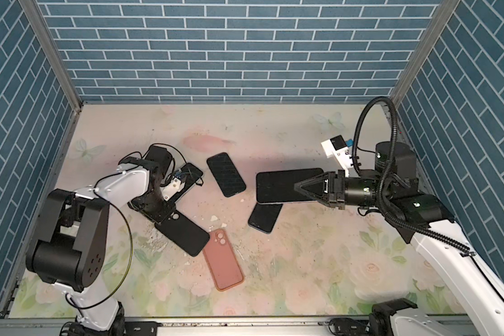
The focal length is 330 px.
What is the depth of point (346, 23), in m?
1.023
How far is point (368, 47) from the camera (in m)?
1.094
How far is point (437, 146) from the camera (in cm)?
103.1
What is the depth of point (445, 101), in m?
0.992
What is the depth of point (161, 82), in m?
1.203
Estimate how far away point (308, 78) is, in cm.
118.4
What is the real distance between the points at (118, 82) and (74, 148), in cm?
27.5
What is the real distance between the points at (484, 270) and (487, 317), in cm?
6.4
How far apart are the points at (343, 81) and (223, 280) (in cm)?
79.3
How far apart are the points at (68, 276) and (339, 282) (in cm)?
65.4
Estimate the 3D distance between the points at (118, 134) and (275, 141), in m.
0.542
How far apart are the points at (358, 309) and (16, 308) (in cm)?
82.3
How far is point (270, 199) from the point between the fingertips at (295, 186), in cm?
5.9
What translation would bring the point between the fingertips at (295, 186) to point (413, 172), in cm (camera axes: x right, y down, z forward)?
18.3, -4.5, -12.0
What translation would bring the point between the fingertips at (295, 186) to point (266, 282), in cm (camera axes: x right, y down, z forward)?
-4.5, 26.1, 13.1
